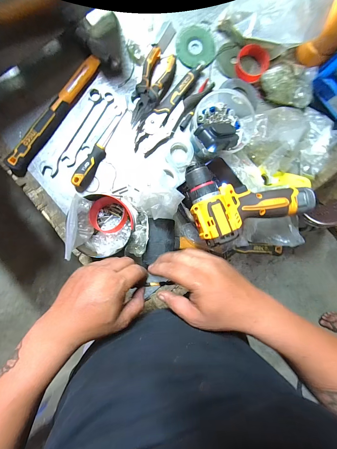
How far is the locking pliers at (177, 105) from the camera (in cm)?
47.0
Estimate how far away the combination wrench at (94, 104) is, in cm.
46.1
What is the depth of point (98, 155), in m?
0.44
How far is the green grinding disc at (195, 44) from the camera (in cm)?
48.2
